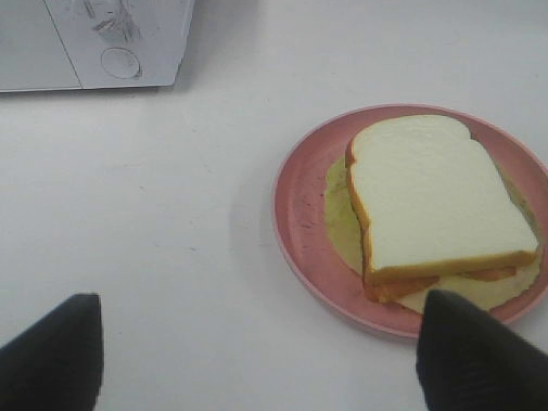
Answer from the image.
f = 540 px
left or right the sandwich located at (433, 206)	right
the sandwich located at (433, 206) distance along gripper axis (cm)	24
